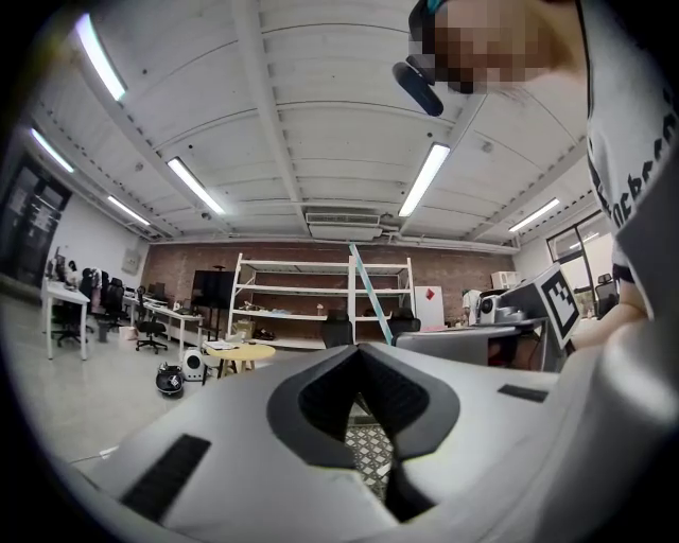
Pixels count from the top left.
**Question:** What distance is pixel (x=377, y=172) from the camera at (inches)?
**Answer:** 72.7

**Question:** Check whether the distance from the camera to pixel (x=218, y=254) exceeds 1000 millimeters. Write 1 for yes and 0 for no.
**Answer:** 1

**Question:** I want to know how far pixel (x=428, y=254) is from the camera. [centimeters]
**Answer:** 321.0

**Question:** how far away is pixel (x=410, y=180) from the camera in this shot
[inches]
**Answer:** 76.5

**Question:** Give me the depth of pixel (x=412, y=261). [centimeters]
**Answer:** 313.6

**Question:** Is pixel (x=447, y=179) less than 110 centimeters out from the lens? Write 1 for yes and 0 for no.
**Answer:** 0

